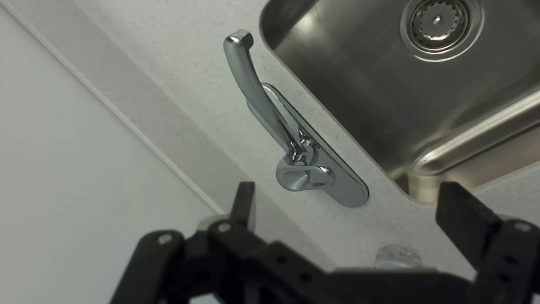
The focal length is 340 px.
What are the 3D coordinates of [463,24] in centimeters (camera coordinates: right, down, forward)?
(29.6, -19.6, 51.0)

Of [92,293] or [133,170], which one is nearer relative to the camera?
[92,293]

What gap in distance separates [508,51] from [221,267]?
0.559 metres

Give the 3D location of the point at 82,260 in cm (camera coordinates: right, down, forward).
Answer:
(-22.7, 13.2, 41.9)

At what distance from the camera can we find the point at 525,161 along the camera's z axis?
435 millimetres

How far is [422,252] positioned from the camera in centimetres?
55.3

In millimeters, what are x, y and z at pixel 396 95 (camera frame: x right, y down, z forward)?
(224, -99, 593)

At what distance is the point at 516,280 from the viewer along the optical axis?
3.23 inches

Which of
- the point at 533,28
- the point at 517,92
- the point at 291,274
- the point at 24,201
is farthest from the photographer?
the point at 517,92

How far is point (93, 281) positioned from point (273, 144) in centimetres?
31.4

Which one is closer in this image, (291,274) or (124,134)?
(291,274)

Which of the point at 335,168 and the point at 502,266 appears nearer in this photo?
the point at 502,266

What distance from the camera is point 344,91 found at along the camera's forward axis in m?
0.616

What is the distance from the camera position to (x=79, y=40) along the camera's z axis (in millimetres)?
542

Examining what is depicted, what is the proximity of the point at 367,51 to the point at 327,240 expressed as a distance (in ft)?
1.131

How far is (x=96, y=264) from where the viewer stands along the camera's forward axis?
0.426 metres

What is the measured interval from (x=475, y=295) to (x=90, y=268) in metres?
0.449

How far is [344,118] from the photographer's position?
625 millimetres

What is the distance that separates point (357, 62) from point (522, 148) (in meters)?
0.282

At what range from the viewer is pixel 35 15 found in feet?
1.681

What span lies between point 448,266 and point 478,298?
55.1 cm

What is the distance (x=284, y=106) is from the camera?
511mm

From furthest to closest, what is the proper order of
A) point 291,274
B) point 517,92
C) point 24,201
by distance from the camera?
point 517,92, point 24,201, point 291,274
